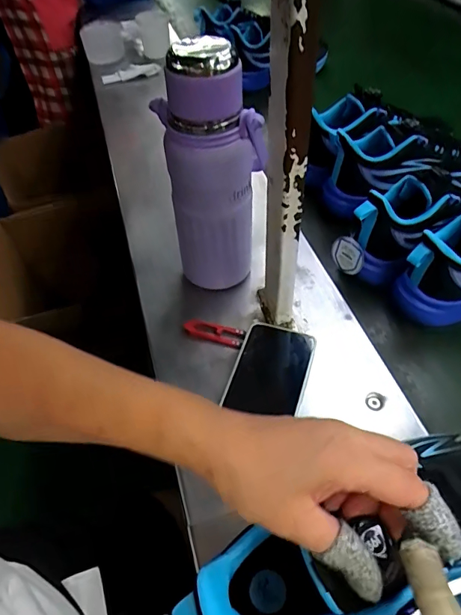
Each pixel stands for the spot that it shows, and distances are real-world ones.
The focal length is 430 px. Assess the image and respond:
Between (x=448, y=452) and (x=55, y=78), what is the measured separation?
4.434 feet

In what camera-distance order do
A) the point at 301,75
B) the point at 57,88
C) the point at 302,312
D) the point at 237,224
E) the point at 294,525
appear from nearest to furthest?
the point at 294,525 < the point at 301,75 < the point at 237,224 < the point at 302,312 < the point at 57,88

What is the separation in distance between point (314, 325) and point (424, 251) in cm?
14.1

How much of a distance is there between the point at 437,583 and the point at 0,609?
253mm

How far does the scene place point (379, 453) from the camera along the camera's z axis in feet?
0.772

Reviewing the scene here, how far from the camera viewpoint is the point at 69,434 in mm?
260

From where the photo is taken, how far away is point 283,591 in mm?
307

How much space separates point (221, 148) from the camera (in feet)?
1.340

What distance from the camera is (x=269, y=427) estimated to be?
0.240 meters

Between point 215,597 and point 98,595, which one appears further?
point 98,595

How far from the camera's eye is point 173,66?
14.59 inches

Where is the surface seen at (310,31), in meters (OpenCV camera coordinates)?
(0.051, -0.175, 0.275)

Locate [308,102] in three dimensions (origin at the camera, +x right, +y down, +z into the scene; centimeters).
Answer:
(5.6, -14.6, 30.9)

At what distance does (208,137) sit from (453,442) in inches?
13.27

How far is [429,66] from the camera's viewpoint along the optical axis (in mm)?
1081

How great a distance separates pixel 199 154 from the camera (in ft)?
1.332

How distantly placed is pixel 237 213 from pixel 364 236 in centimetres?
16.9

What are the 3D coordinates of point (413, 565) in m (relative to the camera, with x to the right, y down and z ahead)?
(0.092, 0.129, 0.218)

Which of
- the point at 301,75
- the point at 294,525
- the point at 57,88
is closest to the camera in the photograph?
the point at 294,525

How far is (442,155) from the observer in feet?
2.024

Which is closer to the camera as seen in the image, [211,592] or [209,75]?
[211,592]

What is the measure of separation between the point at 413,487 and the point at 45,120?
158.2 centimetres

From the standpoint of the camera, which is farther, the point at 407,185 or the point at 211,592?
the point at 407,185
